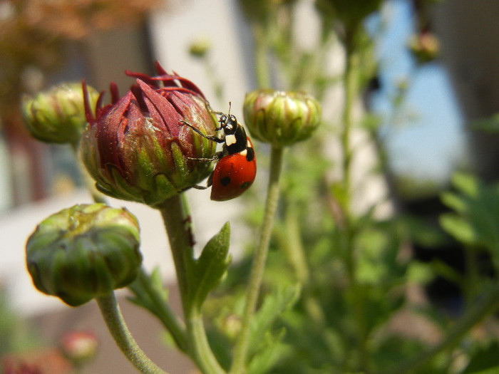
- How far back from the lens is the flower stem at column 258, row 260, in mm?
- That's 57 mm.
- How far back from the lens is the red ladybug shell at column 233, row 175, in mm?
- That's 55 mm.
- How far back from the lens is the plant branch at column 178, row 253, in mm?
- That's 54 mm.
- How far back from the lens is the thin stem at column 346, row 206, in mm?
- That's 80 mm.
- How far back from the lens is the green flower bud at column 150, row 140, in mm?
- That's 49 mm.
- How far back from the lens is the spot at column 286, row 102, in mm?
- That's 60 mm.
